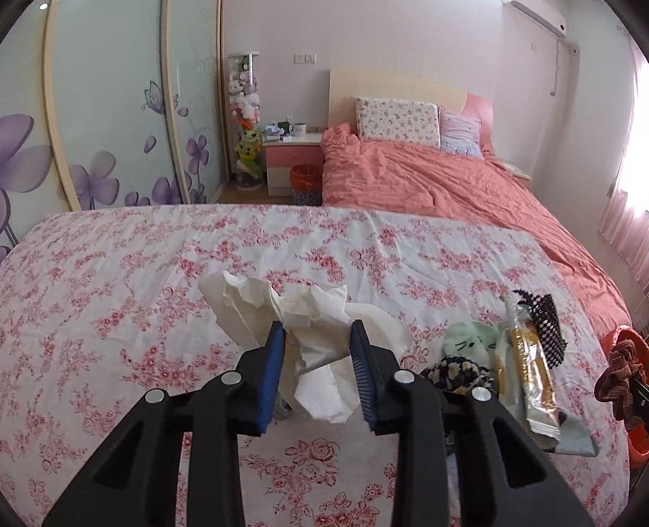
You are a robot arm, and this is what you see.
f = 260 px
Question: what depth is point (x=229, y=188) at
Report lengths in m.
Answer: 2.137 m or so.

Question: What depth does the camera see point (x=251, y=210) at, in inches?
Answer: Looks like 14.3 in.

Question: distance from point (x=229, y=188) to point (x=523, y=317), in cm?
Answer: Around 232.0 cm.

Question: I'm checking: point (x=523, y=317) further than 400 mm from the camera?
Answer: No

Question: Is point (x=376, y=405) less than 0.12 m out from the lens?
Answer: Yes

